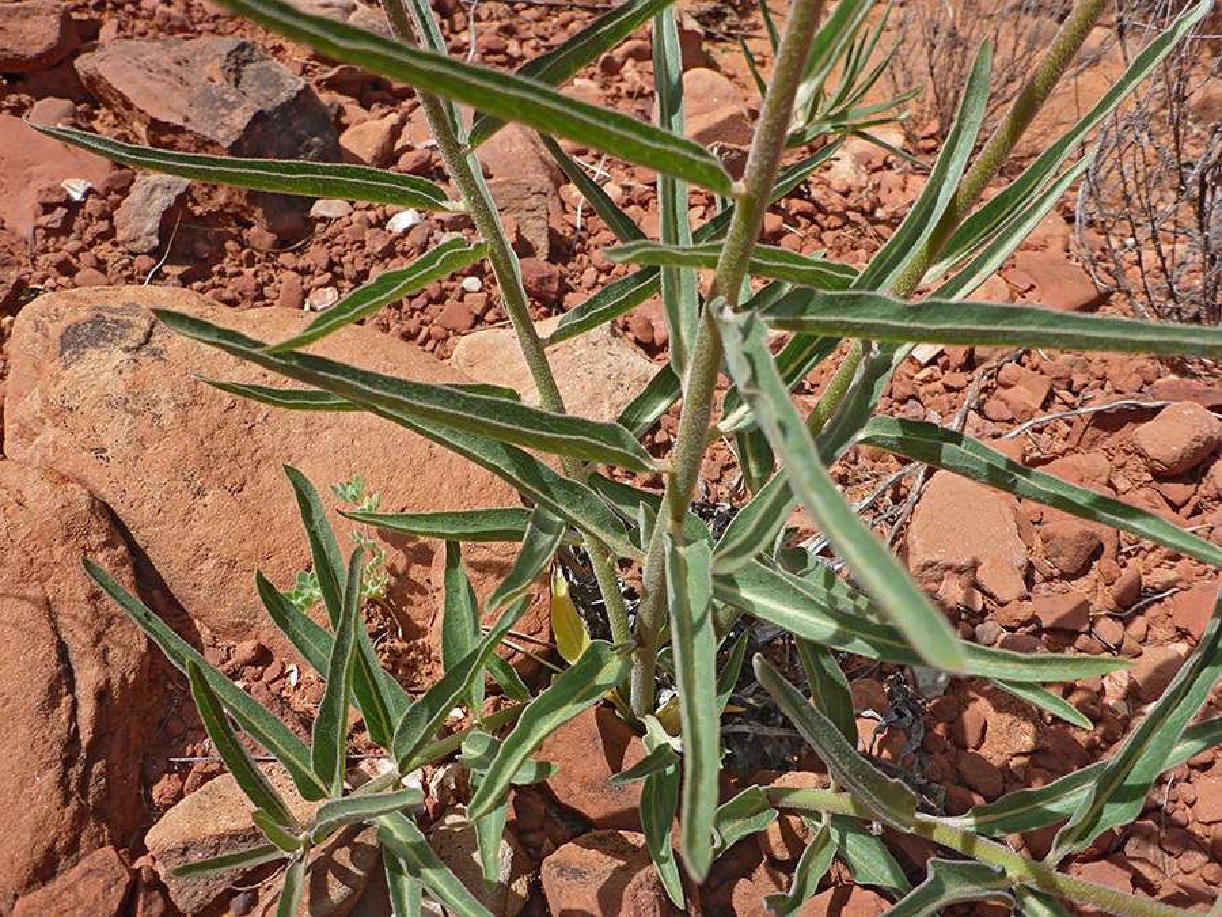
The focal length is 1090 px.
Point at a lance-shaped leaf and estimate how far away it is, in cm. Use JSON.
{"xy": [431, 400], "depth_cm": 19.3}
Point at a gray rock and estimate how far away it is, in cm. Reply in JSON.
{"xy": [215, 108], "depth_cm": 42.8}
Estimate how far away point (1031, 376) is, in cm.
40.0
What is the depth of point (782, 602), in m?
0.221
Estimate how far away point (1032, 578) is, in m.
0.352
